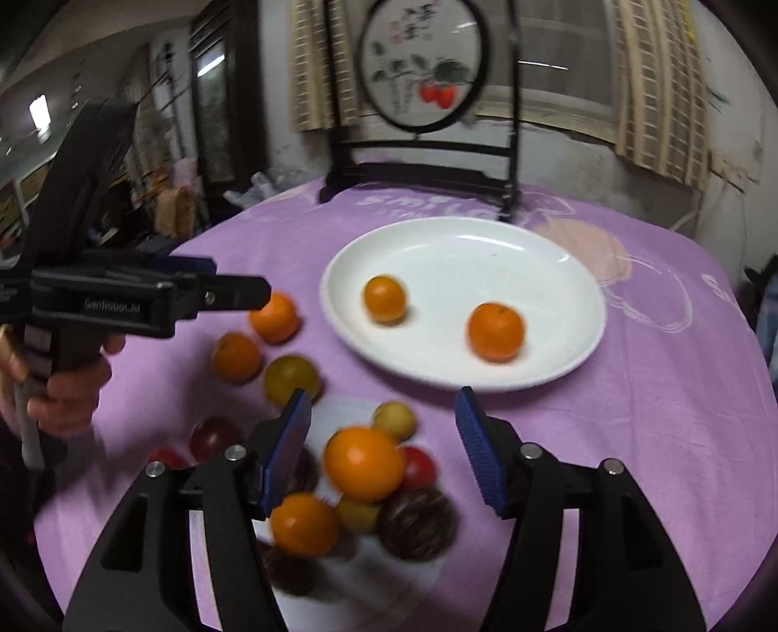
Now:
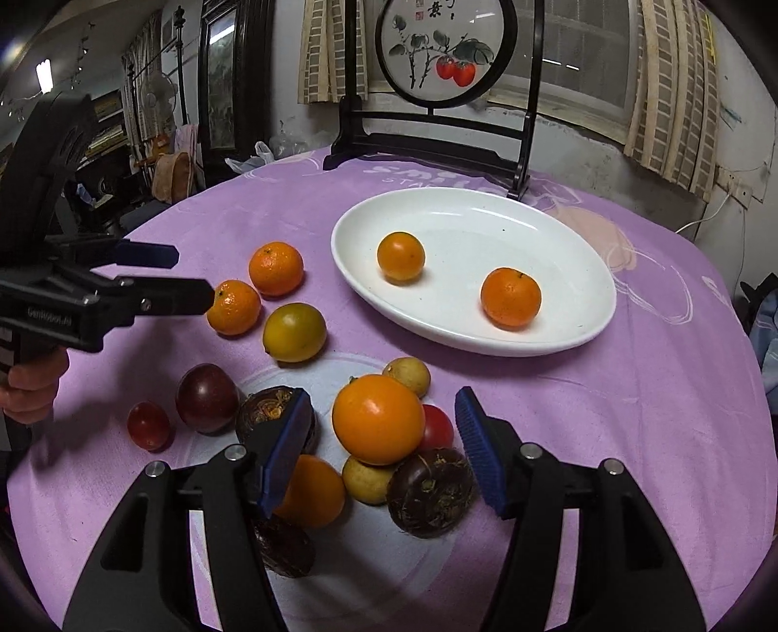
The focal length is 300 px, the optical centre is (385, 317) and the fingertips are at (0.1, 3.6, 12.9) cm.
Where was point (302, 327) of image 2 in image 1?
[296, 378]
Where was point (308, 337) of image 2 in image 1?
[305, 383]
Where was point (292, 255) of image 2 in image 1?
[287, 303]
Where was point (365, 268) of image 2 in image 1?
[354, 312]
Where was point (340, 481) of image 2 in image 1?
[334, 515]
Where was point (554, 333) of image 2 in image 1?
[541, 361]
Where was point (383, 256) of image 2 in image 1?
[368, 300]
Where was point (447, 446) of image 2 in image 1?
[430, 482]
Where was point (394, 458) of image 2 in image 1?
[381, 494]
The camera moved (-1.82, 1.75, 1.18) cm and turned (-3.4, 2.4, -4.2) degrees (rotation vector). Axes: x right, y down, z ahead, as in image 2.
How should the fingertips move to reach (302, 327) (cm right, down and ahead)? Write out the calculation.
In image 1: (296, 378)
Lens distortion: too large to triangulate
Depth by eye ~ 17.4 cm
Right of the camera = (x - centre x) * depth / focal length = (302 - 385) * 17.4 / 300 = -4.8 cm
Down from the camera = (y - centre y) * depth / focal length = (327 - 317) * 17.4 / 300 = 0.6 cm
From the fingertips = (right, down, depth) - fingertips = (-4.8, 0.6, 17.4) - (0.1, 3.6, 12.9) = (-4.9, -3.0, 4.5) cm
Between the fingers? no
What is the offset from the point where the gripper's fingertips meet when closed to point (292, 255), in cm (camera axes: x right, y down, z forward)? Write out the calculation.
In image 1: (287, 303)
Lens distortion: too large to triangulate
Depth by eye ~ 22.8 cm
Right of the camera ~ -7.4 cm
Down from the camera ~ -5.0 cm
From the fingertips = (right, down, depth) - fingertips = (-7.4, -5.0, 22.8) - (0.1, 3.6, 12.9) = (-7.5, -8.6, 9.9) cm
Between the fingers? no
